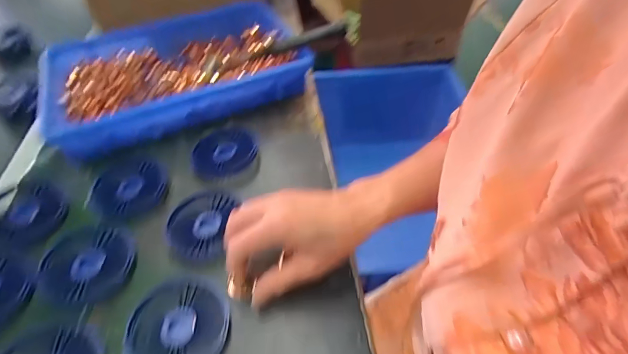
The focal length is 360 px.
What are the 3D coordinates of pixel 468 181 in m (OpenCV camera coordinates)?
(0.104, 0.003, 0.243)

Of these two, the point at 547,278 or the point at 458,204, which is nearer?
the point at 547,278

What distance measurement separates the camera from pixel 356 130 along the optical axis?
39.18 inches

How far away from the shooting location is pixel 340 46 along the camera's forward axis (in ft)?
2.943

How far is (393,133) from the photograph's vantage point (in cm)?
104.5

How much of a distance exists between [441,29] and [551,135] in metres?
0.847

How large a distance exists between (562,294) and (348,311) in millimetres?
191

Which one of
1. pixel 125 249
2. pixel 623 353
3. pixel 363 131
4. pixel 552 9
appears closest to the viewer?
pixel 623 353

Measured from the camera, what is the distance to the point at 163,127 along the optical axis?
0.487 m

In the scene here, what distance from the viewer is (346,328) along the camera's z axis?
12.89 inches

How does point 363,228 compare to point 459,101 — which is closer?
point 363,228

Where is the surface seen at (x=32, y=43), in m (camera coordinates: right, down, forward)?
(-0.588, -0.278, 0.752)

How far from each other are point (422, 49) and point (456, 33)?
106 millimetres

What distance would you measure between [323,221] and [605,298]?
0.631ft

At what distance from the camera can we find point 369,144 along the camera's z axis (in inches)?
41.10

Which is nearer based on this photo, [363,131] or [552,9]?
[552,9]

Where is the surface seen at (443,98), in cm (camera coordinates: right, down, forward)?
(37.1, -22.3, 102.9)

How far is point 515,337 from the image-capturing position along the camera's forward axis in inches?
7.56

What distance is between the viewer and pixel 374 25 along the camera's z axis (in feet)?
2.799

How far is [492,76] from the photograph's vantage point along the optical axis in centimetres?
25.0

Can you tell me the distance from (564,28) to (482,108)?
66 mm

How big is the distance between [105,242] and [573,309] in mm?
400

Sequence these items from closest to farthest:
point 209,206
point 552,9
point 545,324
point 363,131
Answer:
point 545,324
point 552,9
point 209,206
point 363,131
